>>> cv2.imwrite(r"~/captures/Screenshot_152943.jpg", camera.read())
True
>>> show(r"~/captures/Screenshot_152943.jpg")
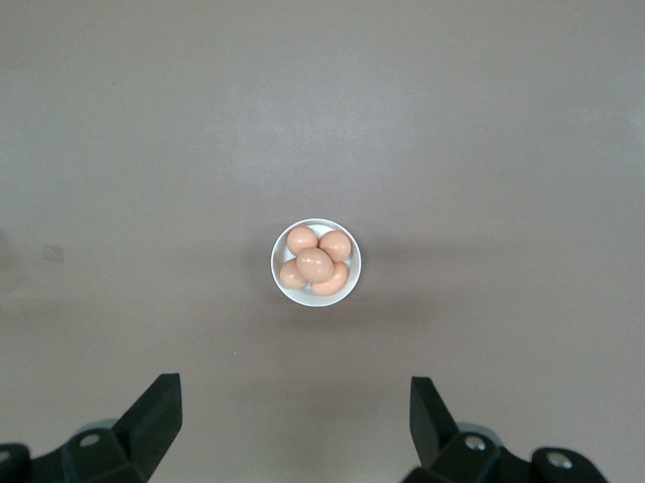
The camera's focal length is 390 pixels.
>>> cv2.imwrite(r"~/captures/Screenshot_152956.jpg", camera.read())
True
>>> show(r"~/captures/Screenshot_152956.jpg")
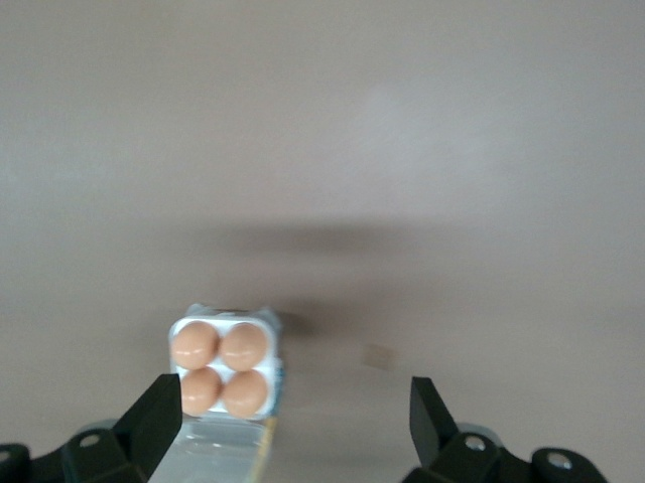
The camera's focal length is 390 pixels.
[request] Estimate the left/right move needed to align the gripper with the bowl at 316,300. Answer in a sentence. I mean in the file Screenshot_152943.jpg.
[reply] In the left-right direction, the bowl at 316,300 is displaced from the claw by 3 millimetres right.
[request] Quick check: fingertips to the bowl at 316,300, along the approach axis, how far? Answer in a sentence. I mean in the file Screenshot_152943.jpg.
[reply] Along where the gripper points, the separation between its tips and the bowl at 316,300 is 367 millimetres.
